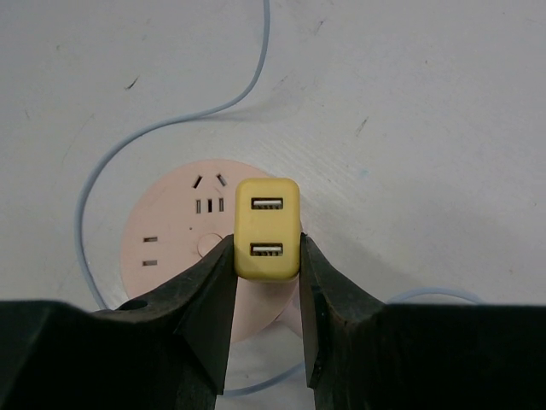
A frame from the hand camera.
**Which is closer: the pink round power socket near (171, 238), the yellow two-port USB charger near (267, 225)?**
yellow two-port USB charger

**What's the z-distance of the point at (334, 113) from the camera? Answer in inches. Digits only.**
8.9

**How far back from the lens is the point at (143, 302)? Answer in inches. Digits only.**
2.9

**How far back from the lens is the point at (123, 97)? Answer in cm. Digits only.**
23.6

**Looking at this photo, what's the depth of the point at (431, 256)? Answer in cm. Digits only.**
20.0

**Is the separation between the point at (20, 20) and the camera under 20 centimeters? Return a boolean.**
false

